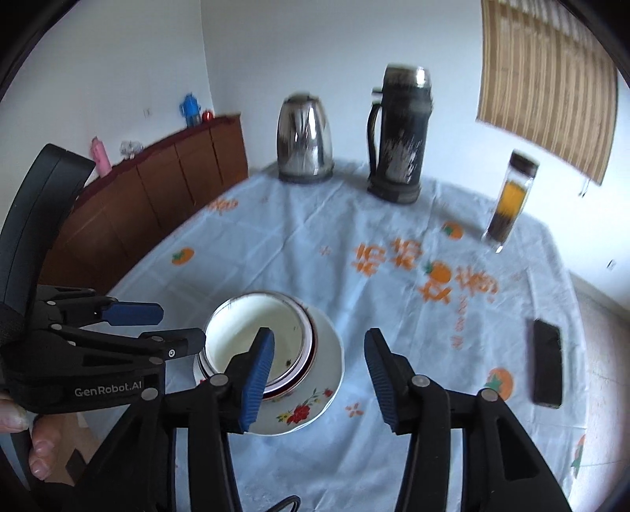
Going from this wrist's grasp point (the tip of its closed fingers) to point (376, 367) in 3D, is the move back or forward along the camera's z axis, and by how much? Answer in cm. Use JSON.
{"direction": "back", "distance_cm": 3.1}

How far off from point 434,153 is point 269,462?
1.914 meters

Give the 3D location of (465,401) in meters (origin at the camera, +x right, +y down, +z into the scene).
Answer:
(0.053, 0.047, 0.066)

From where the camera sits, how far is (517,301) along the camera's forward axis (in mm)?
333

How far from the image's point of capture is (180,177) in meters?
1.770

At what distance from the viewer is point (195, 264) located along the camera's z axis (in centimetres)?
43.1

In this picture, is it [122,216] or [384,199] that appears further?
[122,216]

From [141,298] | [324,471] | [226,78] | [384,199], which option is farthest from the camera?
[226,78]

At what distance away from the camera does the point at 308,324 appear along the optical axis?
0.775 ft

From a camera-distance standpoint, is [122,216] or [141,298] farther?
[122,216]

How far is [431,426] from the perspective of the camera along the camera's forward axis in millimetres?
55

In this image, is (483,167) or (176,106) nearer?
(483,167)

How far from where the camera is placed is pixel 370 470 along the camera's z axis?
0.638ft

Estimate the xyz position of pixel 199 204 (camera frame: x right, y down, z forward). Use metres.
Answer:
(-1.150, -0.643, 2.093)

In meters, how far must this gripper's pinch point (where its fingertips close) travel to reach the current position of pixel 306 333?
0.102

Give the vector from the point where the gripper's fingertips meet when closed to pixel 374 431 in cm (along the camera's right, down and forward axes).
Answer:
(6.5, 14.8, 10.0)

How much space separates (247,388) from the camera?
7.6cm

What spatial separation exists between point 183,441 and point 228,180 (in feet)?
8.317

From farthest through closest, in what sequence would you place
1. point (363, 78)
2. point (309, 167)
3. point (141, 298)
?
point (363, 78)
point (309, 167)
point (141, 298)

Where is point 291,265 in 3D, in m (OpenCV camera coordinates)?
(-0.046, -0.009, 0.417)

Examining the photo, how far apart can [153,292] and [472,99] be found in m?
1.923

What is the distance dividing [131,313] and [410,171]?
553 millimetres

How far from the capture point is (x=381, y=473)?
0.190m

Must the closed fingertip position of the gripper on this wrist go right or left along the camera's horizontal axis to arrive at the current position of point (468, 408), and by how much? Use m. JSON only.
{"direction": "right", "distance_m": 0.052}

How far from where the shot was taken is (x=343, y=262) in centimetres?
41.6

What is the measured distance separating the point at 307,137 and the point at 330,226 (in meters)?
0.265

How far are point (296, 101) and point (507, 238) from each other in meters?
0.598
